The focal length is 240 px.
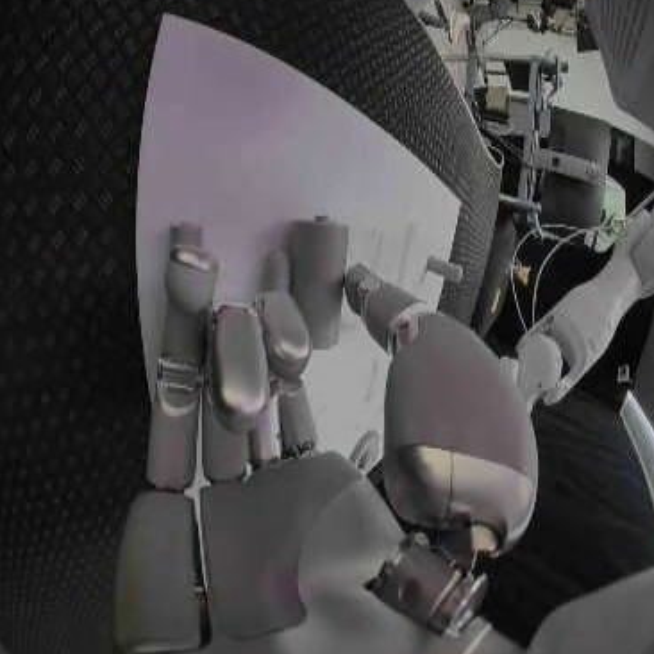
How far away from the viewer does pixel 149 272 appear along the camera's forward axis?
92 mm

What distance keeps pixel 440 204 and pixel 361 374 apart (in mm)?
198

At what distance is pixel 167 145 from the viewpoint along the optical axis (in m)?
0.079

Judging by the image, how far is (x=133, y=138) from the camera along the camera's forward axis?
7.0 cm

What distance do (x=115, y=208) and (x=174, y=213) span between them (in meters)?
0.028

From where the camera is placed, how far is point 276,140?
0.372ft

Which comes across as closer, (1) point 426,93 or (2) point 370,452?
(1) point 426,93

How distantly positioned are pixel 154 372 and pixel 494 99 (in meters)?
1.584

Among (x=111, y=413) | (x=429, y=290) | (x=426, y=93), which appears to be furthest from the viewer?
(x=429, y=290)

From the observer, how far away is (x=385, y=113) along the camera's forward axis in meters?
0.161

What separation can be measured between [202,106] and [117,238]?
63 millimetres

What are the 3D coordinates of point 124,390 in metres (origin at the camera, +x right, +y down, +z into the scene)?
(-0.109, 0.029, 0.100)

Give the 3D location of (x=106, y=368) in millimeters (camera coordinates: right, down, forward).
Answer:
(-112, 19, 90)

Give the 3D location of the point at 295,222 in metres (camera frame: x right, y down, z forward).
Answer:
(-0.019, -0.051, 0.139)

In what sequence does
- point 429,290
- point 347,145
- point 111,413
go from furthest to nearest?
point 429,290 → point 347,145 → point 111,413

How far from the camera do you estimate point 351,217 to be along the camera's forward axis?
0.169 metres

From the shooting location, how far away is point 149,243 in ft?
0.289

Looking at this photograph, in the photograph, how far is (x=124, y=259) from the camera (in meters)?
0.085

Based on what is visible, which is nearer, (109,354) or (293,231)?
(109,354)

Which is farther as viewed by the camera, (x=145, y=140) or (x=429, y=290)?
(x=429, y=290)

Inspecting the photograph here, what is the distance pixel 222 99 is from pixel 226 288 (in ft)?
0.259

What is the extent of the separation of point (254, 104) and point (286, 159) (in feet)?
0.102

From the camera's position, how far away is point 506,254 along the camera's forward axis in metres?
1.243
